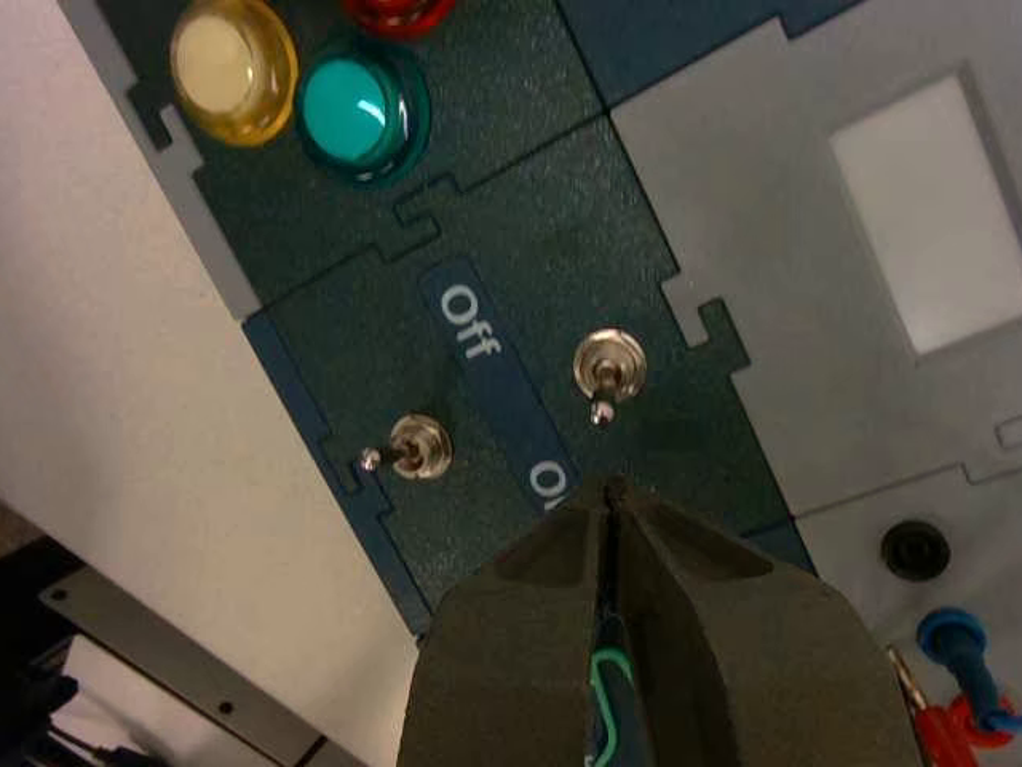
The top switch is approximately 1.7 centimeters in width.
From the lens, the top switch is about 15.6 centimeters away.
In this image, the depth of the twin toggle is roughly 16.8 centimeters.
